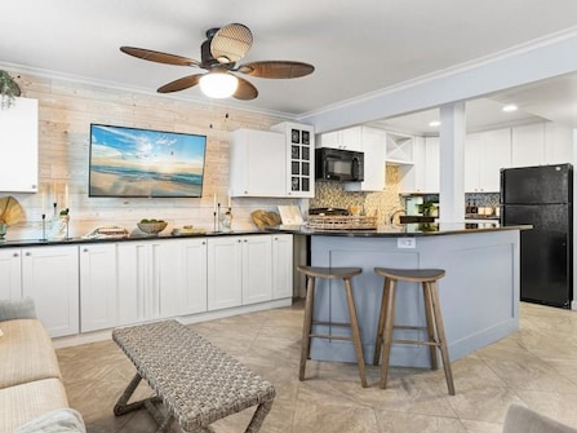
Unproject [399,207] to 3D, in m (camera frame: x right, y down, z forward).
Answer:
(1.89, -0.17, 6.85)

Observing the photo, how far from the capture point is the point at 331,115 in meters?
4.82

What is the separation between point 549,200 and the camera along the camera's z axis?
5.01 metres

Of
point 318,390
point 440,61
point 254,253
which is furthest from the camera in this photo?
point 254,253

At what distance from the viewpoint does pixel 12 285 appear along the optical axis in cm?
280

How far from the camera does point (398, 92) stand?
3.98 meters

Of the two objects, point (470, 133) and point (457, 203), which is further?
point (470, 133)

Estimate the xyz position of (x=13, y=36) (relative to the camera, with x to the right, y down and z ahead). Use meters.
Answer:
(-2.07, -1.35, 2.60)

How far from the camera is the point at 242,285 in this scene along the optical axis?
4.23 m

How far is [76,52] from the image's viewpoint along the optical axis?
2928mm

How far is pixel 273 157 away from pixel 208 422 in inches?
143

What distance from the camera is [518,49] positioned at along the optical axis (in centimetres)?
307

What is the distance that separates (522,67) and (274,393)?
9.94ft

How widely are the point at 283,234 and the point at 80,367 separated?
101 inches

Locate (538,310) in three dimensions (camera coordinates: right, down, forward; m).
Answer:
(2.87, 1.08, 4.80)

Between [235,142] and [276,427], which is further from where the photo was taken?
[235,142]

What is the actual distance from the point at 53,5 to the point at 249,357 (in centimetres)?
285

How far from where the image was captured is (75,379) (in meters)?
2.56

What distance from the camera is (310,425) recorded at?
84.3 inches

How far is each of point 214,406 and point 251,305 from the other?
3.01 meters

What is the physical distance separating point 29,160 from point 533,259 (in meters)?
5.74

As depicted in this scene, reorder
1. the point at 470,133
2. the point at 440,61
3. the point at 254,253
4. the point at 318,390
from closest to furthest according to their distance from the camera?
the point at 318,390 < the point at 440,61 < the point at 254,253 < the point at 470,133

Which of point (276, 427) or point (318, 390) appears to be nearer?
point (276, 427)
